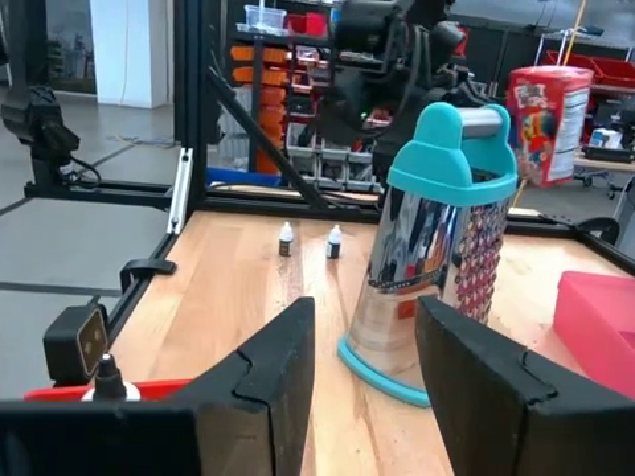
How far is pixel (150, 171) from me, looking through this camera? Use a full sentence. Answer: Pixel (150, 171) sits 11.2 feet from the camera.
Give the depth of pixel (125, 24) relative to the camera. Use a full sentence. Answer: The scene depth at pixel (125, 24) is 15.3 feet.
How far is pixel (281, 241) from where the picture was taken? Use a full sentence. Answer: Pixel (281, 241) lies at roughly 2.0 feet from the camera.
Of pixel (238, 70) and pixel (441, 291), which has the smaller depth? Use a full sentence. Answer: Depth-wise, of pixel (238, 70) and pixel (441, 291), the nearer is pixel (441, 291).
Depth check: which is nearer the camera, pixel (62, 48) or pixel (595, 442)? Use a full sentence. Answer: Between pixel (62, 48) and pixel (595, 442), the one closer to the camera is pixel (595, 442).
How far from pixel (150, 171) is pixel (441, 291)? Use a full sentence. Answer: The vector from pixel (441, 291) to pixel (150, 171) has a length of 11.3 feet.
